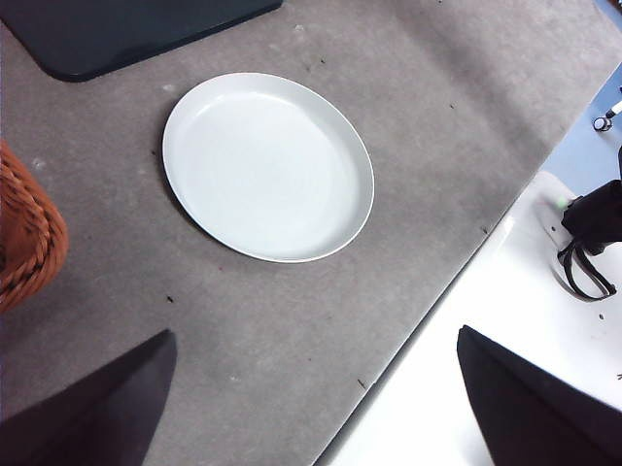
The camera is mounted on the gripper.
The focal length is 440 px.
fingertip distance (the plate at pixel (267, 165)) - 0.287 meters
